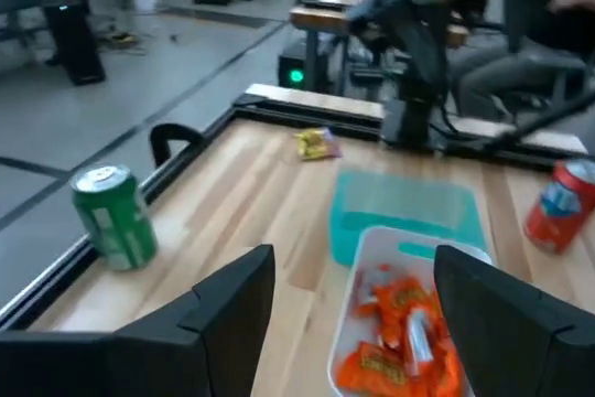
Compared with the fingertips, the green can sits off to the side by 234mm left.
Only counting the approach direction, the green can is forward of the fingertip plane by 243mm.
